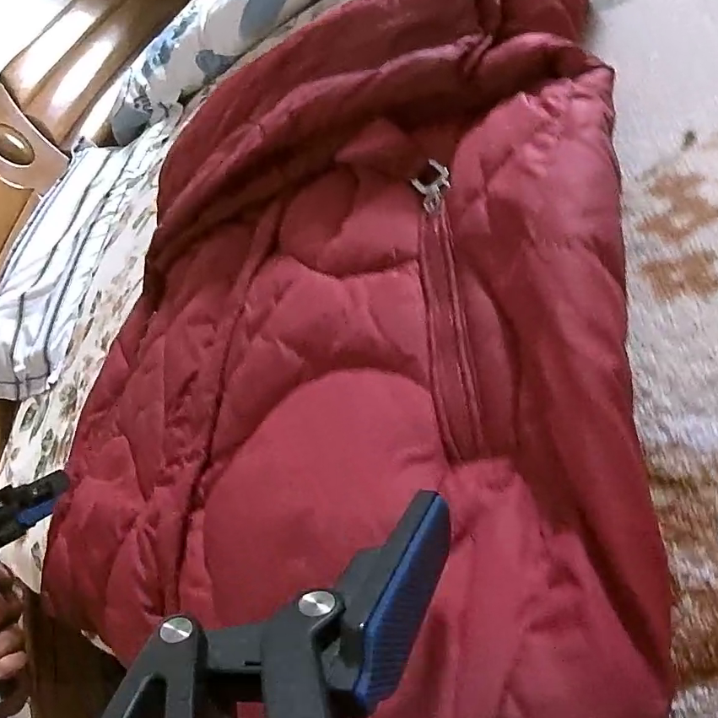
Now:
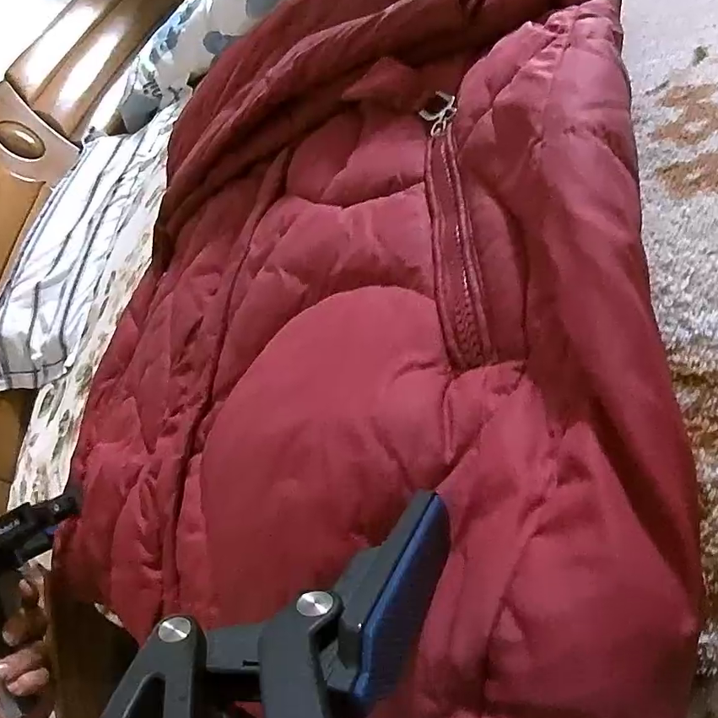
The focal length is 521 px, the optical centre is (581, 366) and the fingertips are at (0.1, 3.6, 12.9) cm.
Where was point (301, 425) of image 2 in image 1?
[306, 506]
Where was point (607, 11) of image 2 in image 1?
[600, 91]
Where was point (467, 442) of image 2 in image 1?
[464, 532]
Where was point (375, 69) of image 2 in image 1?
[369, 132]
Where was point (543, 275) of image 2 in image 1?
[535, 384]
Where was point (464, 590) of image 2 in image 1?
[466, 668]
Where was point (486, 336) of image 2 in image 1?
[479, 432]
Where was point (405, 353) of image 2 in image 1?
[403, 444]
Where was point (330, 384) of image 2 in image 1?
[331, 467]
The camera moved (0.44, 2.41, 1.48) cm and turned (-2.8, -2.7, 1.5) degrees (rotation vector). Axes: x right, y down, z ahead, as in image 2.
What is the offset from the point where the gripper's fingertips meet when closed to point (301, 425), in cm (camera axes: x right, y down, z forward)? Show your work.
In image 1: (306, 506)
Lens distortion: too large to triangulate
Depth by eye ≈ 14.1 cm
Right of the camera ≈ -8.5 cm
Down from the camera ≈ 1.8 cm
Offset = (right, down, depth) - fingertips = (-8.5, 1.8, 14.1) - (0.1, 3.6, 12.9) = (-8.6, -1.8, 1.2) cm
Would the fingertips close on that exact spot? no
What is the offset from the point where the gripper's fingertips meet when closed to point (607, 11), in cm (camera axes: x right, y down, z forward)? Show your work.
In image 1: (600, 91)
Lens distortion: too large to triangulate
Depth by eye ≈ 21.0 cm
Right of the camera ≈ 1.2 cm
Down from the camera ≈ -17.2 cm
Offset = (right, down, depth) - fingertips = (1.2, -17.2, 21.0) - (0.1, 3.6, 12.9) = (1.1, -20.8, 8.1) cm
Would the fingertips close on that exact spot? no
